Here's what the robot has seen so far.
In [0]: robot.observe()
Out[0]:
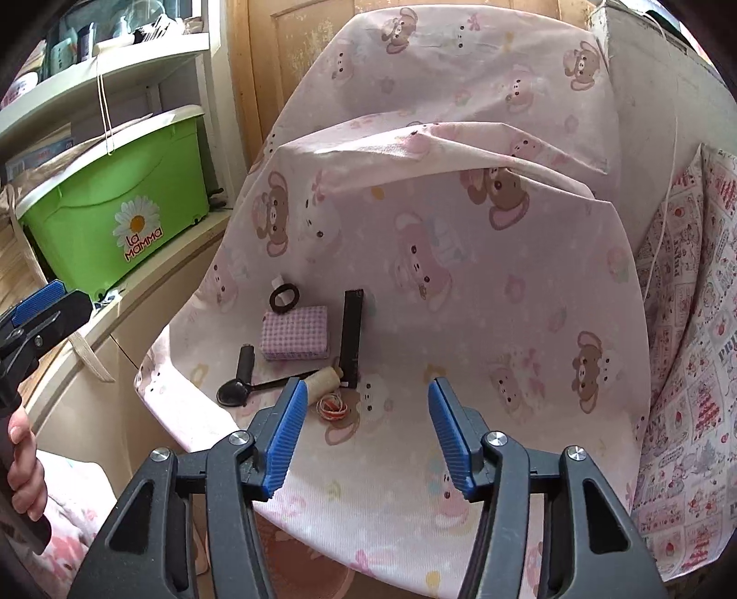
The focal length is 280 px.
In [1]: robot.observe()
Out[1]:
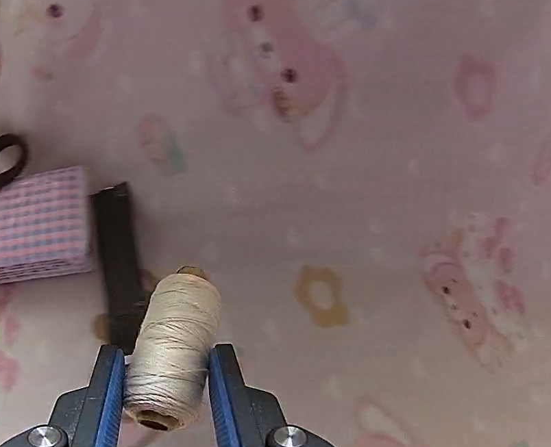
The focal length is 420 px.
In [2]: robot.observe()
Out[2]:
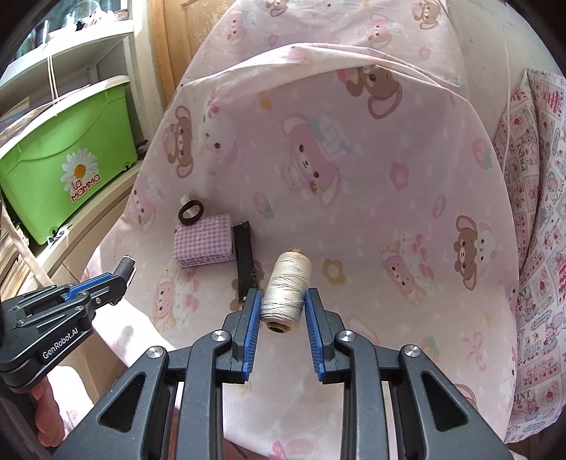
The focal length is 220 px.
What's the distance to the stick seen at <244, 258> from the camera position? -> 23.6 cm
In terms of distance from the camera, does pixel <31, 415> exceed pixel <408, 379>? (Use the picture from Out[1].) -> no
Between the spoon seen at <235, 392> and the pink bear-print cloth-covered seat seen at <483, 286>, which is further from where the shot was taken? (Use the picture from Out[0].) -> the spoon
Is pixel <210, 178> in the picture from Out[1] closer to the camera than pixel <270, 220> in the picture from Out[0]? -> yes
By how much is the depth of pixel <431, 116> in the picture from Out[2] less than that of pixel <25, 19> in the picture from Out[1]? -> 2.2 cm
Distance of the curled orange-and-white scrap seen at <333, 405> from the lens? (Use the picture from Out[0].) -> 24.7 cm
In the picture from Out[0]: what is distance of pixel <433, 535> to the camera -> 16.4 cm
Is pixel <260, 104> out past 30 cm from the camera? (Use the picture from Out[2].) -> no
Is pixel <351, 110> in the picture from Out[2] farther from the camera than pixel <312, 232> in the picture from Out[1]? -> no
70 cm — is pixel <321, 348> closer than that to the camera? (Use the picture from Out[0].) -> yes
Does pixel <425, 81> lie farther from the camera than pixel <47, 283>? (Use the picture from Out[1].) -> no
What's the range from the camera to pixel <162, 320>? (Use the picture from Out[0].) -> 47.7 cm
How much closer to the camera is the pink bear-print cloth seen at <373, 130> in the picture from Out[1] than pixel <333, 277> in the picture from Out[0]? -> 12.4 cm
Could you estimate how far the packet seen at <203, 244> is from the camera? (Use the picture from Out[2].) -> 23.4 cm
